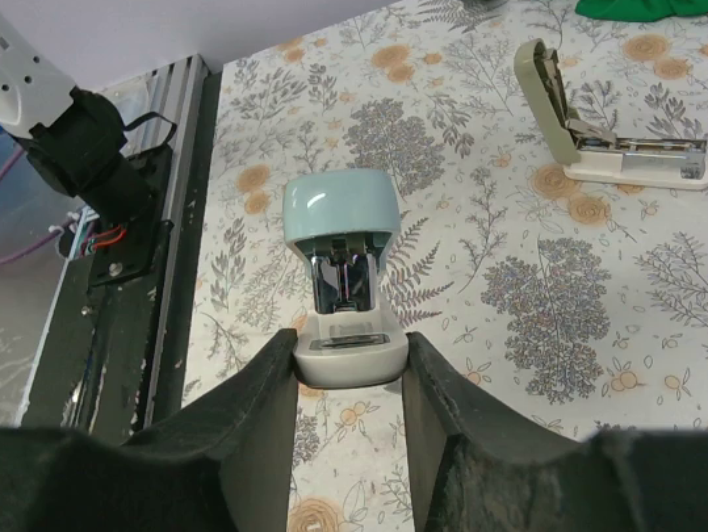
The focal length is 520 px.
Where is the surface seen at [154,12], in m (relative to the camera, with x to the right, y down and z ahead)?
(-0.277, -0.352, 0.717)

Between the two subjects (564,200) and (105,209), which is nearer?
(564,200)

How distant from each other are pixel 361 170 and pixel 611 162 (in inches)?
13.38

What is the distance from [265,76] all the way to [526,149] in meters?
0.368

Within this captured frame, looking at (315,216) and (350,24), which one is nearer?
(315,216)

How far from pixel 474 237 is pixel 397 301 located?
0.273 ft

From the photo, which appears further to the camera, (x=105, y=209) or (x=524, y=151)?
(x=105, y=209)

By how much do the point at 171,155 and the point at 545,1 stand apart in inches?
18.30

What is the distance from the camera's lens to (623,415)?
30.8 centimetres

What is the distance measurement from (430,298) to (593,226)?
135 millimetres

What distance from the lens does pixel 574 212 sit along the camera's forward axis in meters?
0.403

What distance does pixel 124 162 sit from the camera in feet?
1.739

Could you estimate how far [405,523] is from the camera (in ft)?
1.016

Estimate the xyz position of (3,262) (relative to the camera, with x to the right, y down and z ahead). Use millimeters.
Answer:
(-408, -5, 592)

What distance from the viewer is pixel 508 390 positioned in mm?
338

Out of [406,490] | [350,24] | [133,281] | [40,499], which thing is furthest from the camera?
[350,24]

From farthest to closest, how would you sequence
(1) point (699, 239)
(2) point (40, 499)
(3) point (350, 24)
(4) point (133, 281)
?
(3) point (350, 24) > (4) point (133, 281) > (1) point (699, 239) > (2) point (40, 499)

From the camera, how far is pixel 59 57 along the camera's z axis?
750mm

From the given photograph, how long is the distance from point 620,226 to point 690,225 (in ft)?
0.149

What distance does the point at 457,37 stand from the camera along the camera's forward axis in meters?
0.589

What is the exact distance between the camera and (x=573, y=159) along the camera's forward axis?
40.6 cm

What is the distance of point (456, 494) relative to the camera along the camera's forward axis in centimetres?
6.8

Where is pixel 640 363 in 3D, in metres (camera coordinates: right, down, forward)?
(0.182, 0.062, 0.322)
